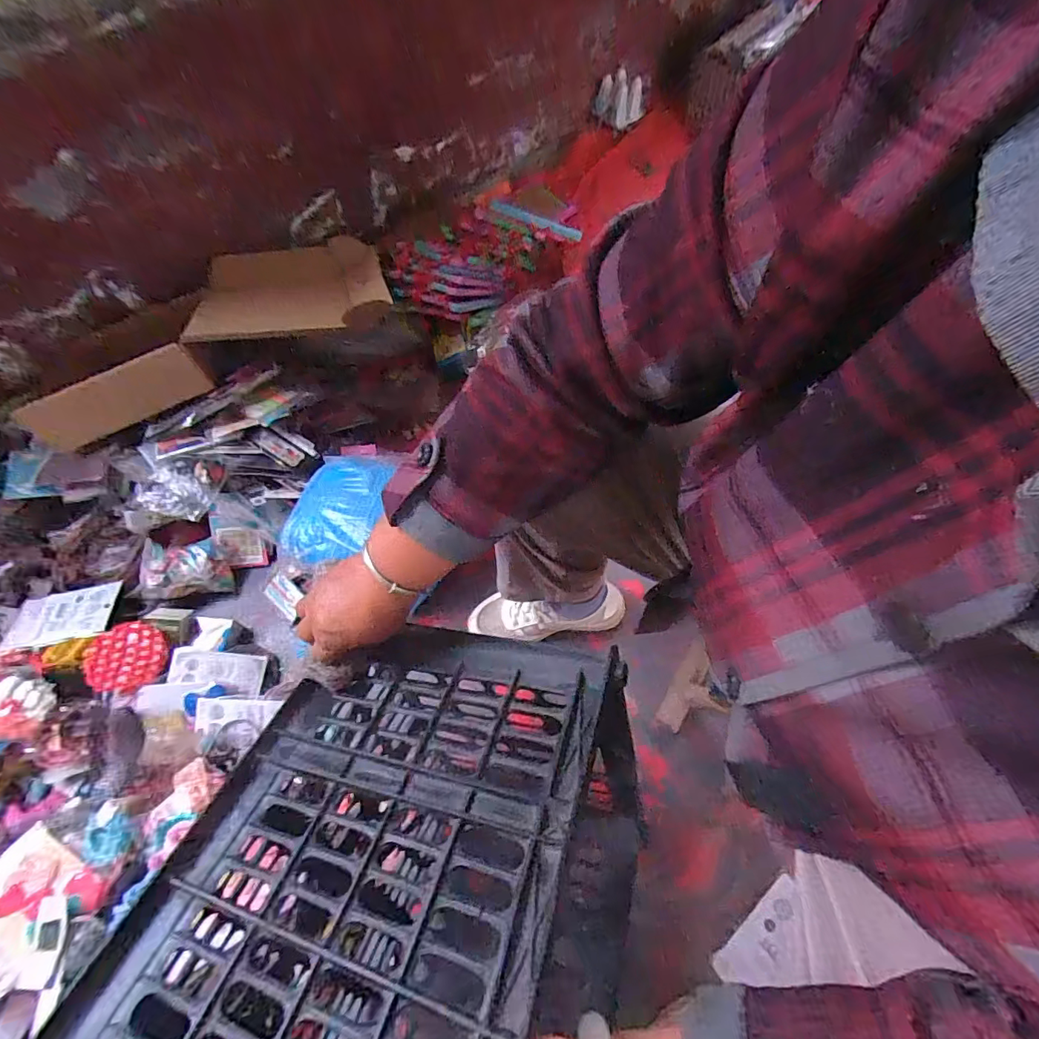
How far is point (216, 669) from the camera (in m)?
0.72
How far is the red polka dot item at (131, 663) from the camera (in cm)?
70.2
